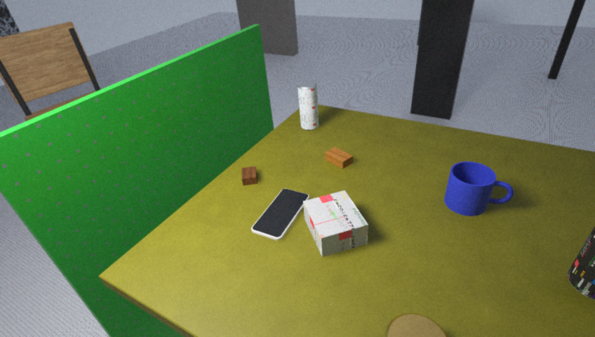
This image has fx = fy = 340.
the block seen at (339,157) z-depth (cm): 84.6
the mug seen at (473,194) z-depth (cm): 65.0
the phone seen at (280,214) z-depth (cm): 71.6
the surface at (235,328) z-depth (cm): 52.8
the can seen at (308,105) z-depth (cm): 96.1
